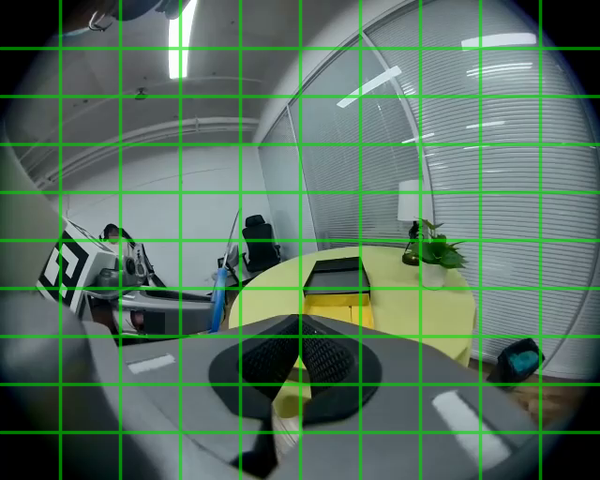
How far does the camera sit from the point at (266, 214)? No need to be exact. 8 ft
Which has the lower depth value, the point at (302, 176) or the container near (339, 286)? the container near (339, 286)
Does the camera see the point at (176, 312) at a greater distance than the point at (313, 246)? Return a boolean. false
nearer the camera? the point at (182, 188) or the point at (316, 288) the point at (316, 288)
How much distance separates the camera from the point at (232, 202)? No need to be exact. 7 ft
